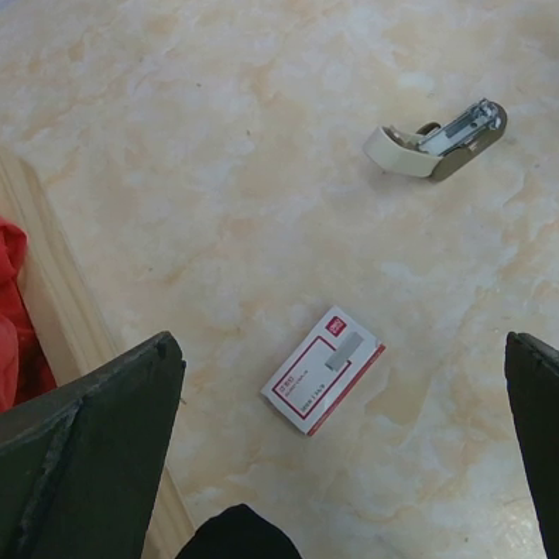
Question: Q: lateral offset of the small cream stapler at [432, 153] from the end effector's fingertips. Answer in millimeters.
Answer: 53 millimeters right

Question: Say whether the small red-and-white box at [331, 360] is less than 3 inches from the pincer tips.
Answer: nope

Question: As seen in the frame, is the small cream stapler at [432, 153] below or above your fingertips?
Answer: above

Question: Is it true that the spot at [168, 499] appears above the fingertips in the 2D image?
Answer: nope

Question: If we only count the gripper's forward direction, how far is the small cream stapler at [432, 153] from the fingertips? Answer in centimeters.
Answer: about 19.3 centimeters

